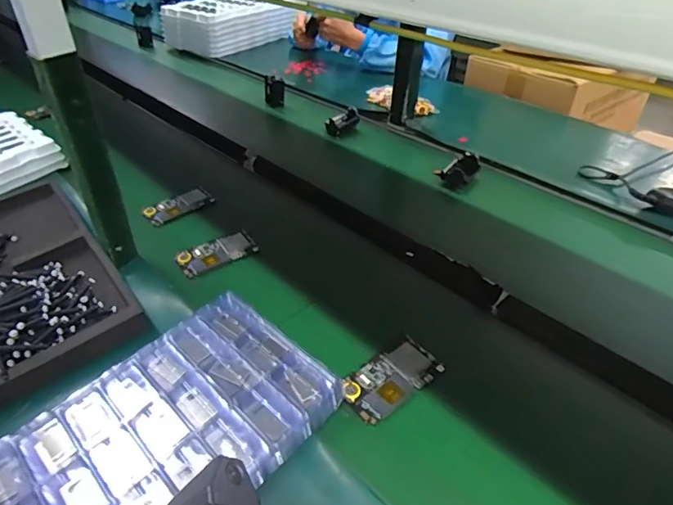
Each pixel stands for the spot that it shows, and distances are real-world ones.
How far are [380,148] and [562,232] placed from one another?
1.371 ft

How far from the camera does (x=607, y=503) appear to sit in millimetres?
571

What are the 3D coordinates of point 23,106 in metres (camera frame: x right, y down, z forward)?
(-0.878, -0.408, 1.241)

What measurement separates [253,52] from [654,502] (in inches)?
57.86

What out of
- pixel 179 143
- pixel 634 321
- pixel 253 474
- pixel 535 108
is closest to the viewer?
pixel 253 474

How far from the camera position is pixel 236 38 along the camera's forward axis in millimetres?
1468

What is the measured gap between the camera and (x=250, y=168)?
3.122 ft

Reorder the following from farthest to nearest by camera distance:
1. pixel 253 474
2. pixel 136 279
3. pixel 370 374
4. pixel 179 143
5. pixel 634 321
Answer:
pixel 179 143 → pixel 634 321 → pixel 136 279 → pixel 370 374 → pixel 253 474

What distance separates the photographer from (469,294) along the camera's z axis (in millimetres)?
701

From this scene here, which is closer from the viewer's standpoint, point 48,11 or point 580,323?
point 48,11

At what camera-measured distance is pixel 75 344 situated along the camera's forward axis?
545mm

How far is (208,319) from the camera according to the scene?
58.6 cm

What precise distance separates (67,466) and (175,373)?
0.449ft

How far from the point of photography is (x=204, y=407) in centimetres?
49.6

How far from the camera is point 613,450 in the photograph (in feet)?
1.927

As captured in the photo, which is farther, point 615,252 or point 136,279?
point 615,252

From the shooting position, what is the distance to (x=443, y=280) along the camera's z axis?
2.361 ft

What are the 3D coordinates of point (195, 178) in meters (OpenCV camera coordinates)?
(-0.355, -0.184, 1.148)

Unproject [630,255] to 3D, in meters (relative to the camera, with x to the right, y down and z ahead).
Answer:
(0.465, 0.005, 0.797)

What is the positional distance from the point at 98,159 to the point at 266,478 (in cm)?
43.1

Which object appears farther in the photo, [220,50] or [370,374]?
[220,50]

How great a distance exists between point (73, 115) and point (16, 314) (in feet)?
0.837

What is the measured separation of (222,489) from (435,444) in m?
0.318
